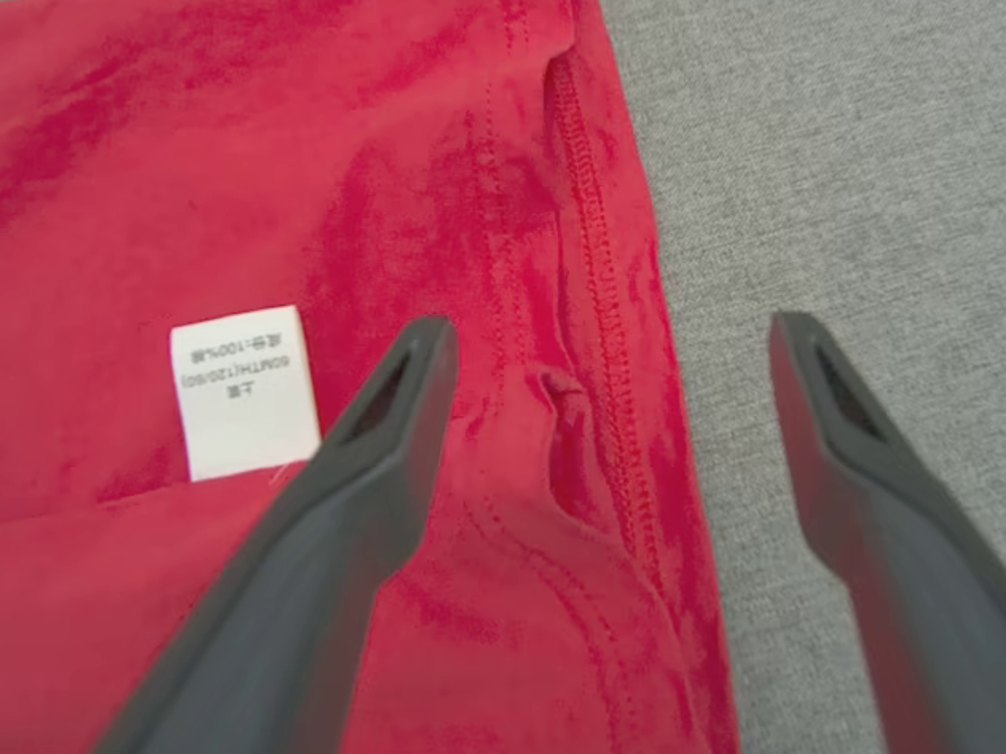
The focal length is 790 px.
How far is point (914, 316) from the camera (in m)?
0.17
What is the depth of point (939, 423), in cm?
16.1
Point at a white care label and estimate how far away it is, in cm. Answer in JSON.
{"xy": [236, 353], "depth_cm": 16.0}
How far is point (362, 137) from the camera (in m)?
0.19
